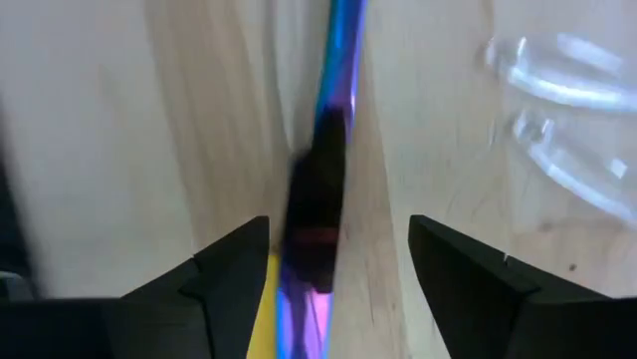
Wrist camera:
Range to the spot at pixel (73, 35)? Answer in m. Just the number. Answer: 0.118
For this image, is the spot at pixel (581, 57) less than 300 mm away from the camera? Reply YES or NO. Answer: YES
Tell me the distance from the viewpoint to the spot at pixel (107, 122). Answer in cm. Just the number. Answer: 12.1
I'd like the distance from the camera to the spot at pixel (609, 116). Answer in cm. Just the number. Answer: 11.9
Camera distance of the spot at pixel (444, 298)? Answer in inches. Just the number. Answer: 3.4
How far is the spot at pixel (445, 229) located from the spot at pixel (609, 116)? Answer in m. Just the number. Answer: 0.085
